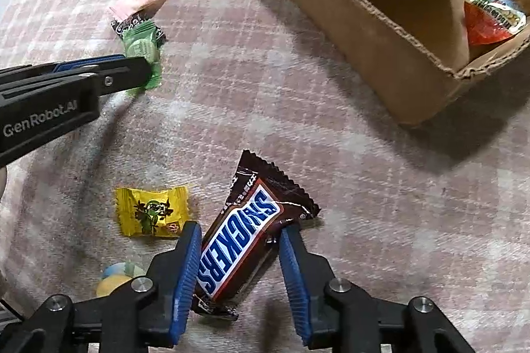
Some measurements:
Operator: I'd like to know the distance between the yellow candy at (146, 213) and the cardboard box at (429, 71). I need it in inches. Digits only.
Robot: 5.5
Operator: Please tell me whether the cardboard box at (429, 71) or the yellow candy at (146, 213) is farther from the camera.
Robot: yellow candy
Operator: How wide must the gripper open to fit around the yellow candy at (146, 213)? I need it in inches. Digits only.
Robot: 0.9
